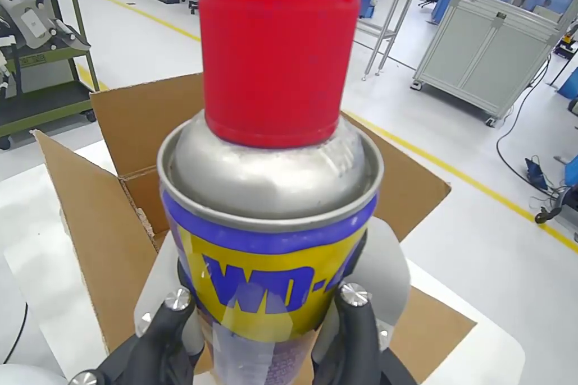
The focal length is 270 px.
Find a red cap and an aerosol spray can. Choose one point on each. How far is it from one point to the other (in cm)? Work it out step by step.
Red cap: pixel (275, 39), depth ~ 5.0 cm
Aerosol spray can: pixel (270, 182), depth ~ 6.2 cm
Gap across the image ~ 2.5 cm
Depth gap = 6.2 - 5.0 = 1.2 cm
Distance = sqrt(gap across the image**2 + depth gap**2) = sqrt(2.5**2 + 1.2**2) = 2.8 cm
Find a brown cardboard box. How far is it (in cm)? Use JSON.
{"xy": [115, 215], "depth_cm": 30.5}
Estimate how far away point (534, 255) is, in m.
1.502
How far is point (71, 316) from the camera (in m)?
0.425
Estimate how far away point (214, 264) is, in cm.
7.3
